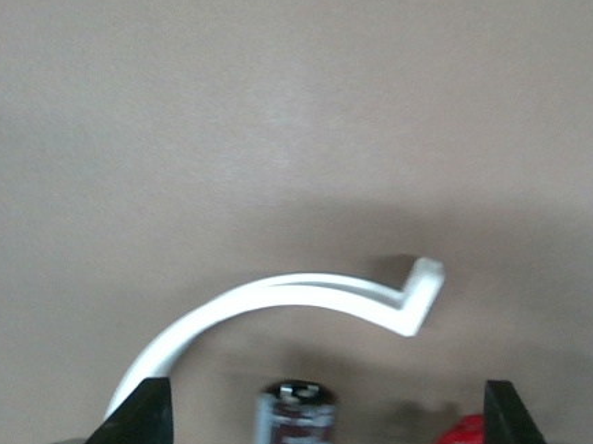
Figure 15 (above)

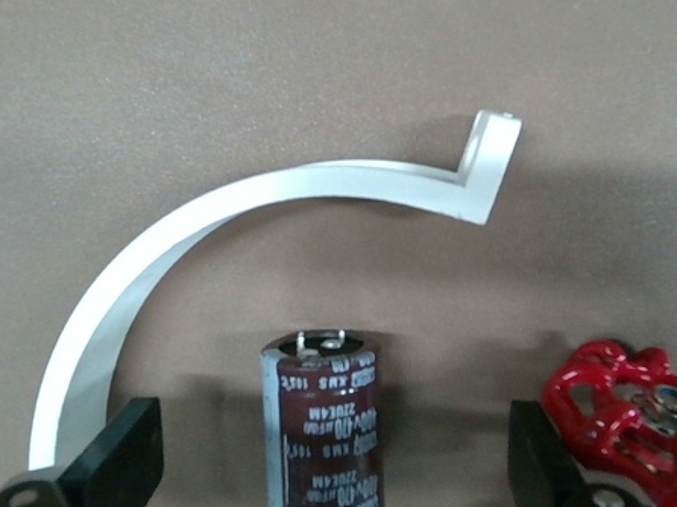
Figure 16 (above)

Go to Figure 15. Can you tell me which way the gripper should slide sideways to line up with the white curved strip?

Right.

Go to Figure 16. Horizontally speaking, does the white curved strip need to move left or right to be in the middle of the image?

Right.

